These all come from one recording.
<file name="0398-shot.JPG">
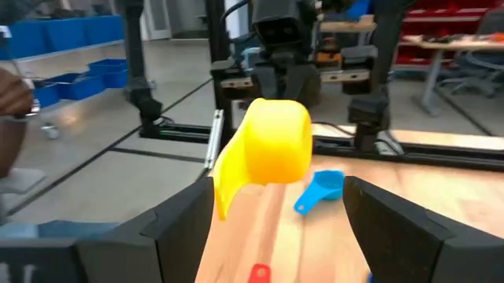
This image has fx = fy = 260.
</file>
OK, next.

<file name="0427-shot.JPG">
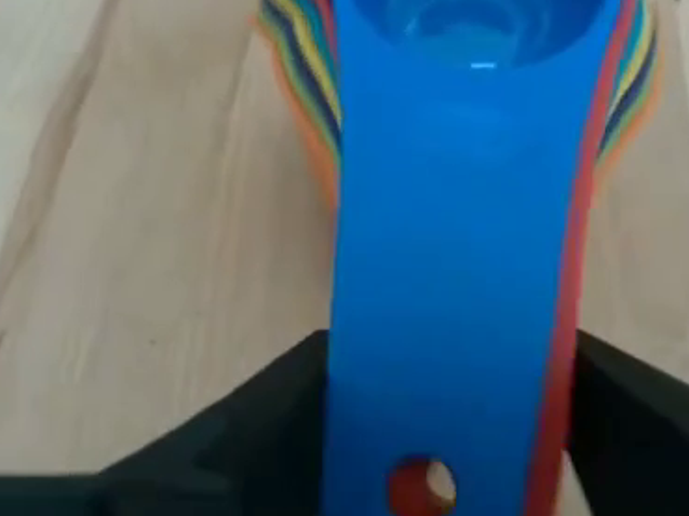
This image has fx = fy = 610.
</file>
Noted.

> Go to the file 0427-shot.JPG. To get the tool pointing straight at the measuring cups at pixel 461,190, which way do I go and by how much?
right 0 millimeters, then up 33 millimeters
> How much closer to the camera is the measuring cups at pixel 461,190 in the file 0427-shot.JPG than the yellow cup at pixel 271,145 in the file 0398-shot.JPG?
82 millimeters
